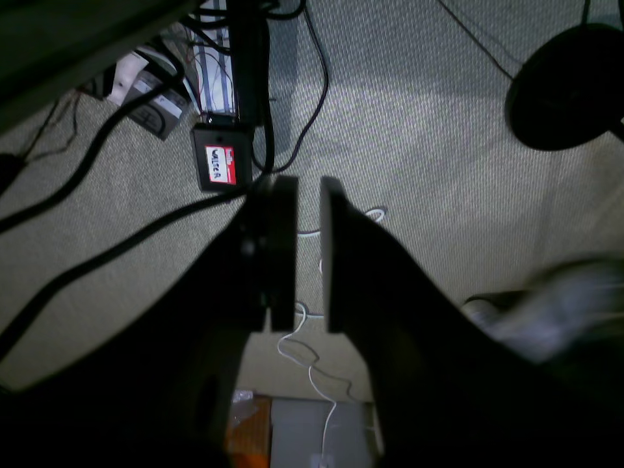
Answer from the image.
Q1. Need depth of the spot at (240, 173) from the camera.
A1. Roughly 0.599 m from the viewpoint.

Q2. dist the spot at (473, 147) to the spot at (477, 208)?
A2. Around 0.148 m.

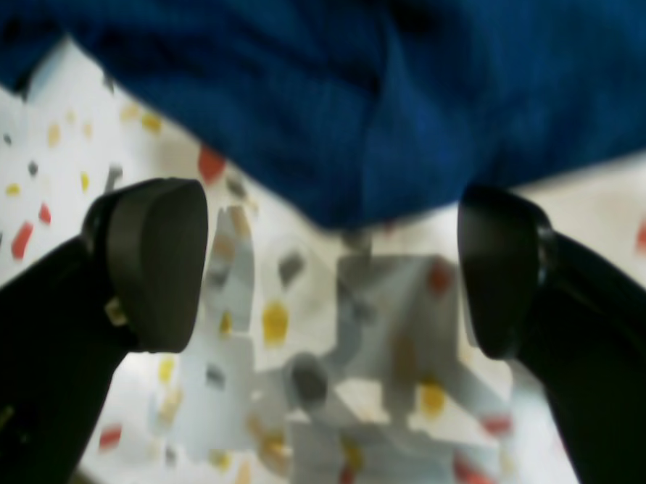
Q3. Need depth of the spot at (636, 202) from the camera.
A3. Roughly 0.093 m from the viewpoint.

Q4. dist the spot at (56, 203) to the spot at (97, 79)?
A4. Around 0.052 m.

